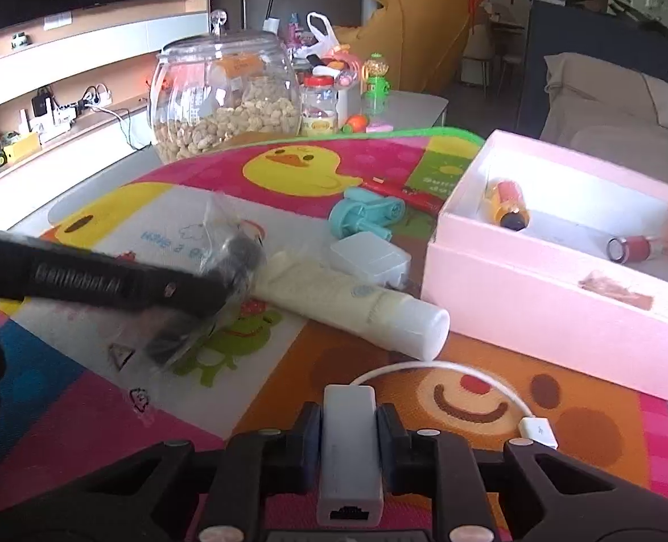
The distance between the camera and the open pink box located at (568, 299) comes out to 7.3 inches.
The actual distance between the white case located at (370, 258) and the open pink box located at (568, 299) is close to 4.5 inches.
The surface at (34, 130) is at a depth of 67.5 inches.
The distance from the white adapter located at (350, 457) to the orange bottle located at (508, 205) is 10.4 inches.
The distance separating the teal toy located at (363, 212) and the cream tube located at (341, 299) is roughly 4.0 inches.
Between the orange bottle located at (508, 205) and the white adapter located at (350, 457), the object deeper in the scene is the orange bottle.
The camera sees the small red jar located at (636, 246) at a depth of 11.1 inches.
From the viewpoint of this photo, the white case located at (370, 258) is 9.8 inches away.
